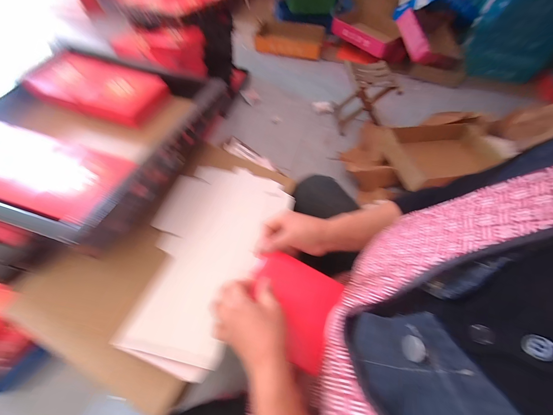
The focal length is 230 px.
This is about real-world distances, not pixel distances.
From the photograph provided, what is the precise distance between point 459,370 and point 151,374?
376mm

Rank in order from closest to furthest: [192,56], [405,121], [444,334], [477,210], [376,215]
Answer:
[444,334] < [477,210] < [376,215] < [192,56] < [405,121]

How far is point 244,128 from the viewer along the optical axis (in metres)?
1.28

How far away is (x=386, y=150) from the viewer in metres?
1.17

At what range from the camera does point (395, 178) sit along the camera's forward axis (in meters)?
1.03

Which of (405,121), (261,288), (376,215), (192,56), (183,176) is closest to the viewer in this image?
(261,288)

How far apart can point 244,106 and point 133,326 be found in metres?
1.29

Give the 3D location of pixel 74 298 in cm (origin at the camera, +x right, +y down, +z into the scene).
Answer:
(-32.2, 14.5, 37.1)

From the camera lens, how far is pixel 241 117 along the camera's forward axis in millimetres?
1331

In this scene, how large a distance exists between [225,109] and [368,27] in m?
1.56

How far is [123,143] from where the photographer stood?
0.48 m

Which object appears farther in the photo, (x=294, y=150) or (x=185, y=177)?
(x=294, y=150)

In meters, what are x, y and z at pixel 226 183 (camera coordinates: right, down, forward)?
(-0.109, -0.054, 0.511)

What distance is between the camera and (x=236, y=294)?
299 millimetres

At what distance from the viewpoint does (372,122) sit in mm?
1293

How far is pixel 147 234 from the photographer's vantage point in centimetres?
41.5

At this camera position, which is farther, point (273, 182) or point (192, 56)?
point (192, 56)

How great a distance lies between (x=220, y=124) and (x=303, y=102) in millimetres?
570

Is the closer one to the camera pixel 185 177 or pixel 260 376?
pixel 260 376

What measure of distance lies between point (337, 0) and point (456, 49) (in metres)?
1.00

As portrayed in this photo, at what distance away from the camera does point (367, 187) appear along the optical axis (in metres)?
1.06

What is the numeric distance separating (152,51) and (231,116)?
1.596ft

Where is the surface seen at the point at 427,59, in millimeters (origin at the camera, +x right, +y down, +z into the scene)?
(1020, -1001, 1568)
